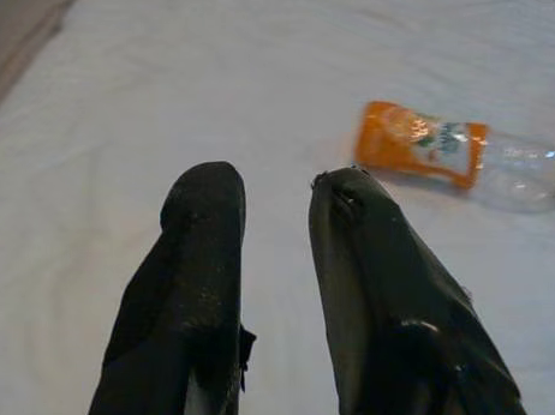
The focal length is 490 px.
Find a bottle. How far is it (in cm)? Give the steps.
Position in the image: (463, 155)
Edge pixels: (473, 198), (493, 131)
Span in the image = sqrt((493 - 473)^2 + (198 - 131)^2) = 70 px
Actual span: about 5.6 cm
Depth = focal length * actual span / span in the image = 490 * 5.6 / 70 = 39.2 cm
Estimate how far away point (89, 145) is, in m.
0.47
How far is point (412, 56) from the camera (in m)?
0.58
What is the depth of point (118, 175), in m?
0.43
